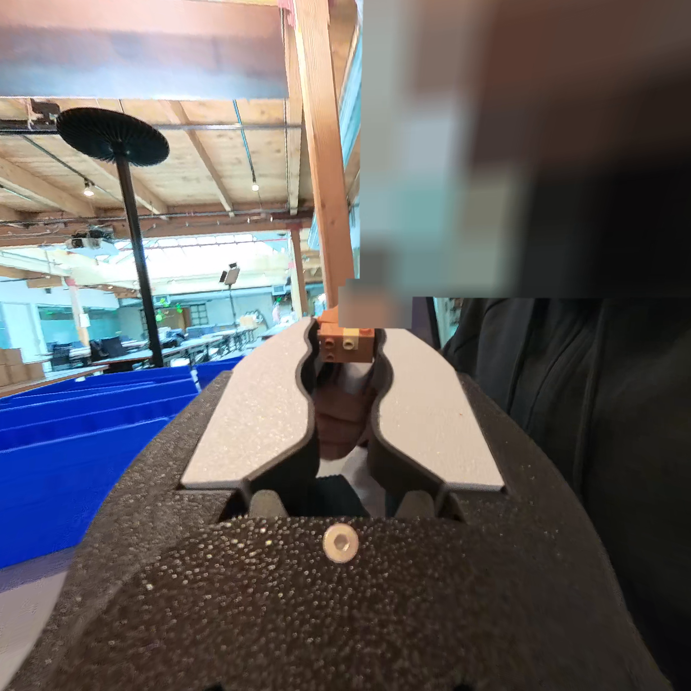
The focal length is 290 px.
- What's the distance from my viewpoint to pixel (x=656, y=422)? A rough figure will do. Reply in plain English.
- The distance between the lens and pixel (x=656, y=422) is 6 in.
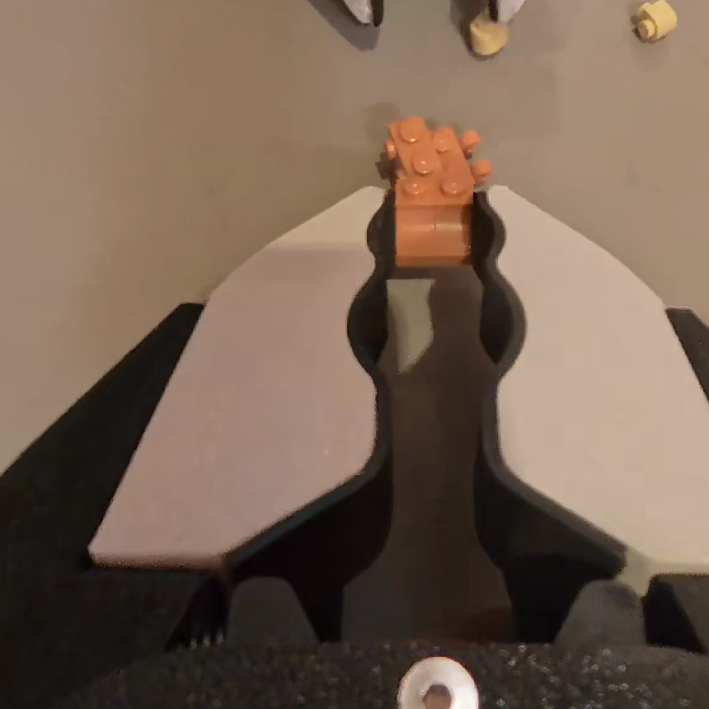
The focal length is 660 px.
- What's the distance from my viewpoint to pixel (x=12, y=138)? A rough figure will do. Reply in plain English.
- The distance between the lens and pixel (x=12, y=138) is 7 in.
